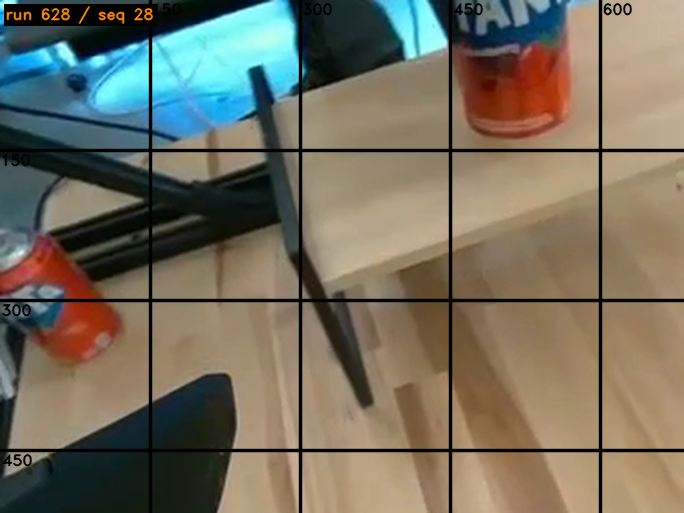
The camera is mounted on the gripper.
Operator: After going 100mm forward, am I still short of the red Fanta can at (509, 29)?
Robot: yes
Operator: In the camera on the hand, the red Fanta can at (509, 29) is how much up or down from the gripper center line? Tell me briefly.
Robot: Move 64mm up.
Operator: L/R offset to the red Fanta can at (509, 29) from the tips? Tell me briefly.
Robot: Close to 31mm right.
